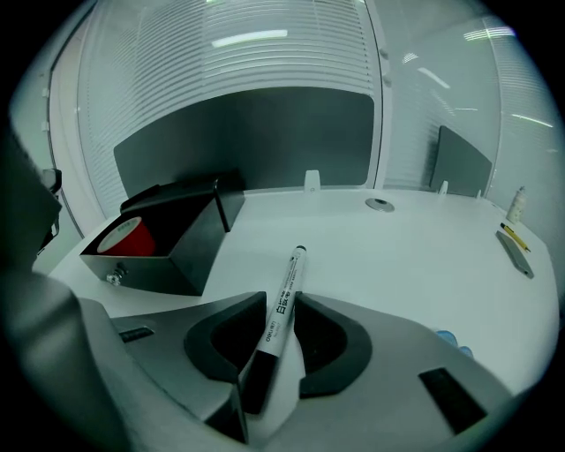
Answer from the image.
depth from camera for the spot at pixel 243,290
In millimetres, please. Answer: 116 millimetres
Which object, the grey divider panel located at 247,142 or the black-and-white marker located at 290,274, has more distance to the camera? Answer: the grey divider panel
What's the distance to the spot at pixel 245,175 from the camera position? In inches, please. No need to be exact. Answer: 12 inches
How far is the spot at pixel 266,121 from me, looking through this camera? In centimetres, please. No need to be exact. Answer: 25 centimetres
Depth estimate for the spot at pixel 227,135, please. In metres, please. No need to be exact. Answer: 0.26 metres
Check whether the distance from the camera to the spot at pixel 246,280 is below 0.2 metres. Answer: yes
